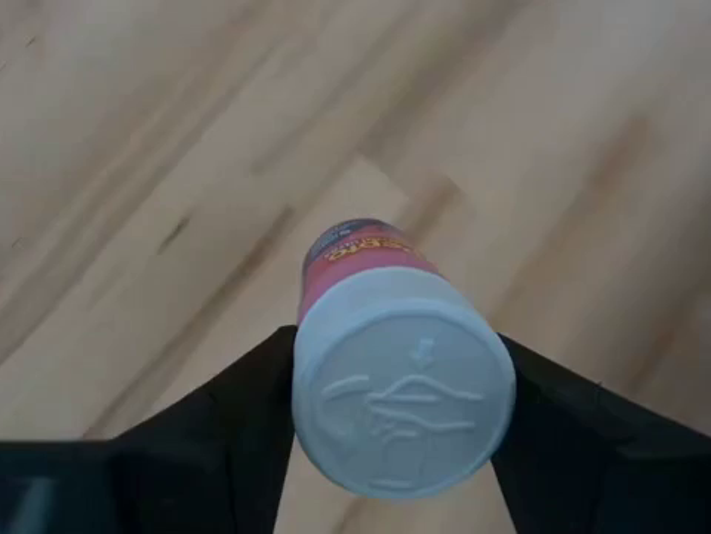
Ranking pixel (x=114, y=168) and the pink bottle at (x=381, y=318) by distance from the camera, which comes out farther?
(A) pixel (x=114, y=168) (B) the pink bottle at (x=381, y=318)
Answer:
A
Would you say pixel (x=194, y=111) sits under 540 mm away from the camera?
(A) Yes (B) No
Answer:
A
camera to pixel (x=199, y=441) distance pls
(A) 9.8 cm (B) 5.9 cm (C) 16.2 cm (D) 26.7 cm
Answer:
B
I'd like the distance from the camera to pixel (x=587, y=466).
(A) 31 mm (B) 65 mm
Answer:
B
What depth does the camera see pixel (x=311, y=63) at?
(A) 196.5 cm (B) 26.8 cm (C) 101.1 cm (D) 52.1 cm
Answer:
B
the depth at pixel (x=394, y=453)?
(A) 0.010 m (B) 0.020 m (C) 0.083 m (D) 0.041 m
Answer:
C
